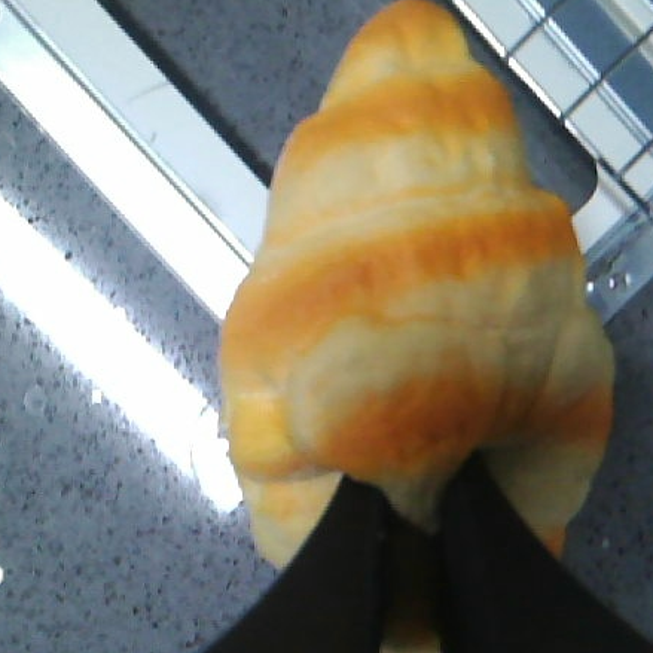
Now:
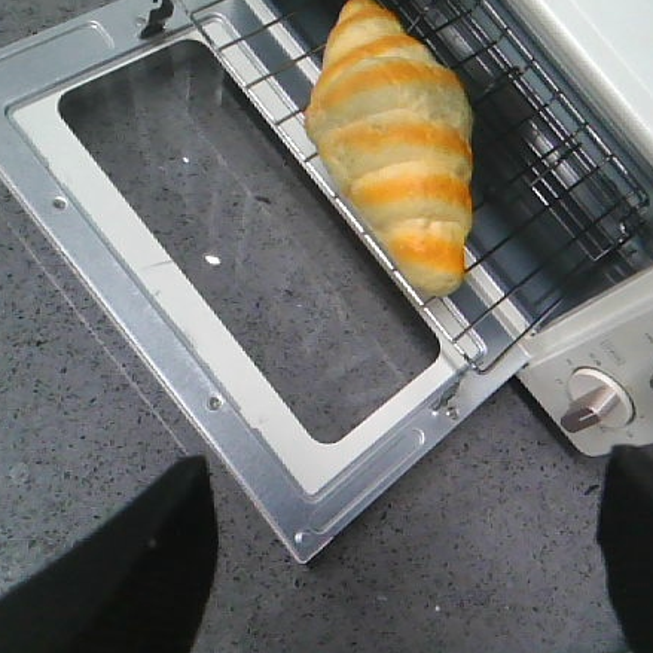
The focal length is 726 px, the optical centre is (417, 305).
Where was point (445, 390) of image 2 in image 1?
[608, 246]
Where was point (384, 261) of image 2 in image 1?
[494, 45]
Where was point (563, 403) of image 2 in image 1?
out of view
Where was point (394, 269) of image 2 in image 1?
[513, 58]
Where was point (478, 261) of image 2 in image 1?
out of view
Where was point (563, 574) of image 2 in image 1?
out of view
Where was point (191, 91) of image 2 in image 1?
out of view
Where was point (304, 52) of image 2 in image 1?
out of view
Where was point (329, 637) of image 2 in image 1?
hidden
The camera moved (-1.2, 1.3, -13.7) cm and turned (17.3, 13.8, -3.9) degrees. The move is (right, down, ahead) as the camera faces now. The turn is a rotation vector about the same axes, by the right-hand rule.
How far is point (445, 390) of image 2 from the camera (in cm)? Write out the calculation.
Match in image 1: (608, 246)
Lens distortion: small
Without the rotation = (608, 246) rotated by (-17.3, -13.8, 3.9) degrees = (426, 474)
Shift in y = 474 − 390 = 84 px
Pixels from centre = 474 − 305 = 169 px
Depth = (focal length × move down − pixels from centre × move ahead) / shift = (726 × 1.3 − 169 × (-13.7)) / 84 = (943.8 − (-2315.3)) / 84 = 3259.1 / 84 = 38.8 cm
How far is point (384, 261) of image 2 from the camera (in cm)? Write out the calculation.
Match in image 1: (494, 45)
Lens distortion: small
Without the rotation = (494, 45) rotated by (-17.3, -13.8, 3.9) degrees = (327, 275)
Shift in x = 327 − 384 = -57 px
Pixels from centre = 327 − 417 = -90 px
Depth = (focal length × move right − pixels from centre × move ahead) / shift = (726 × (-1.2) − (-90) × (-13.7)) / (-57) = (-871.2 − 1233) / (-57) = -2104.2 / (-57) = 36.9 cm
